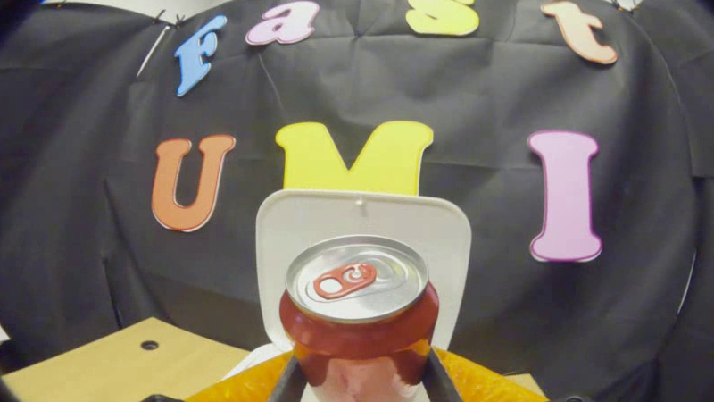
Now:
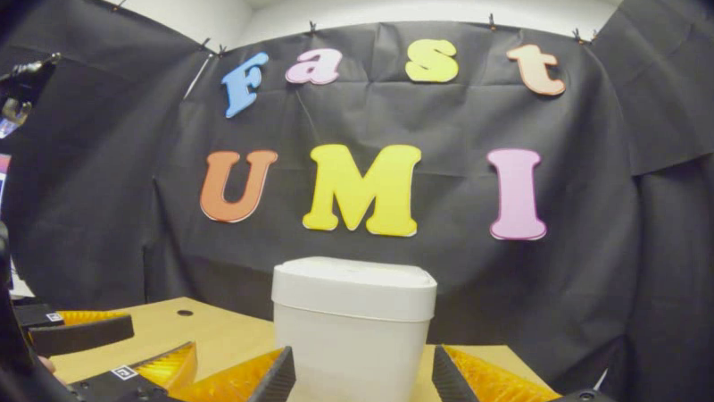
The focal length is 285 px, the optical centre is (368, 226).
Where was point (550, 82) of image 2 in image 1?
[599, 48]
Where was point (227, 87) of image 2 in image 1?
[180, 61]
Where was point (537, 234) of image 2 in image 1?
[590, 254]
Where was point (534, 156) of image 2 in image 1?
[590, 144]
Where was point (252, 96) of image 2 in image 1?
[206, 66]
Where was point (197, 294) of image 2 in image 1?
[165, 314]
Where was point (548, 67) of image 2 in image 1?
[593, 30]
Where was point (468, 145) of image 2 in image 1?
[498, 122]
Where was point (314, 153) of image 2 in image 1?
[281, 135]
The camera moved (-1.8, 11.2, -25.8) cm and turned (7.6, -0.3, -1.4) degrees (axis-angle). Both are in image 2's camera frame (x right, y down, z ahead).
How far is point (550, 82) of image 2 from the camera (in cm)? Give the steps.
Match in image 1: (599, 48)
Lens distortion: too large to triangulate
Depth ≈ 73.1 cm
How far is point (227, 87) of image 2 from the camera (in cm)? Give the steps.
Match in image 1: (180, 61)
Lens distortion: too large to triangulate
Depth ≈ 101.9 cm
